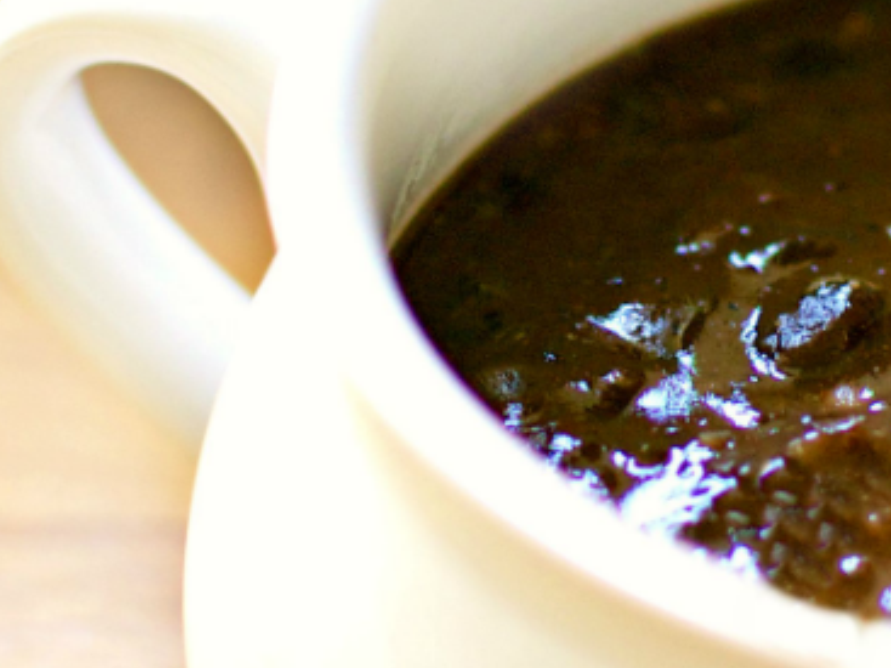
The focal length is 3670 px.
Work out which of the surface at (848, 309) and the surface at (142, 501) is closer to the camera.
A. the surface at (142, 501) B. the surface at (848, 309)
B
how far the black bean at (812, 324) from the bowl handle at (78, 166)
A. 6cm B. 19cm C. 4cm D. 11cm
A
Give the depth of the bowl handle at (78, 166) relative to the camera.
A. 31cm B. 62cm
A
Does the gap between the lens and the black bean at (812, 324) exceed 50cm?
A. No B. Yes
A
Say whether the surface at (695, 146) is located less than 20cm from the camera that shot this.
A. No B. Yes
A
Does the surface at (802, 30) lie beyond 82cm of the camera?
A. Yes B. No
B
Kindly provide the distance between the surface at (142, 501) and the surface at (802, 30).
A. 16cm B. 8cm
B
